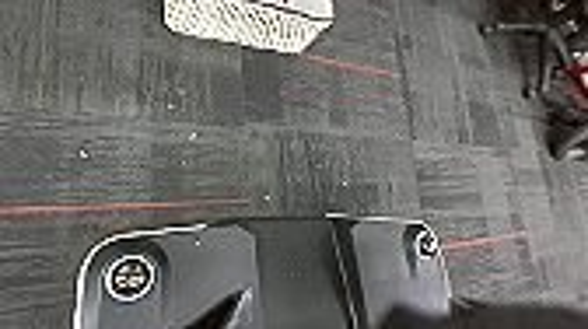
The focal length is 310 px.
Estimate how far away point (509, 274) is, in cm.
124.1
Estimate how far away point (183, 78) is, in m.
0.775
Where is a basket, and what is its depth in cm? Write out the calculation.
Location: (250, 19)
Edge pixels: (166, 26), (330, 26)
Apparent size = 330 − 166 = 164 px
Actual size ≈ 41.7 cm
Distance = focal length × actual size / apparent size = 310 × 41.7 / 164 = 78.8 cm
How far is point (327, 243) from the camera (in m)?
0.606
